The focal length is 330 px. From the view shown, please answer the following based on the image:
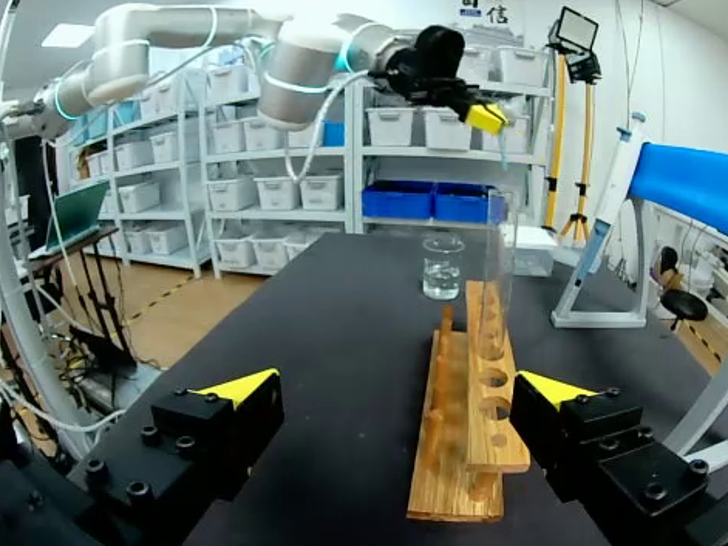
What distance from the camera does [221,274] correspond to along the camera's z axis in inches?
99.76

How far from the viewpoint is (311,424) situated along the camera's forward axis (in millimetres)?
279

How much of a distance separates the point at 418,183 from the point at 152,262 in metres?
2.734

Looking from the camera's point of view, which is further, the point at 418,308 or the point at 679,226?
the point at 679,226

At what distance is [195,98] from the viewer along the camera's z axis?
211.1cm

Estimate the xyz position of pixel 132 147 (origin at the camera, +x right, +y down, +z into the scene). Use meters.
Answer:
(-2.170, -1.101, 2.276)

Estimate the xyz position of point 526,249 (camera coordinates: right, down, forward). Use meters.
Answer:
(0.296, -0.042, 0.544)

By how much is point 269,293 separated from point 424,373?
30.9 centimetres

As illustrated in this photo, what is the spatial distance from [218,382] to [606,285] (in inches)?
25.82

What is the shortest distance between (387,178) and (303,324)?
2.136 metres

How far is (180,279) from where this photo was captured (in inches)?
98.24

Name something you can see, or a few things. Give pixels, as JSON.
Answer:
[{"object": "rack", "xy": [469, 392]}]

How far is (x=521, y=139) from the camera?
5.273 feet

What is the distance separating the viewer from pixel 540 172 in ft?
6.538

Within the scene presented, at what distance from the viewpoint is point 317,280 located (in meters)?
0.582

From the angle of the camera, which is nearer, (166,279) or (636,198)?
(636,198)

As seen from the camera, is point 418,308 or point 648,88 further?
point 648,88

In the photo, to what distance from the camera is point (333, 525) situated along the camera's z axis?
182mm
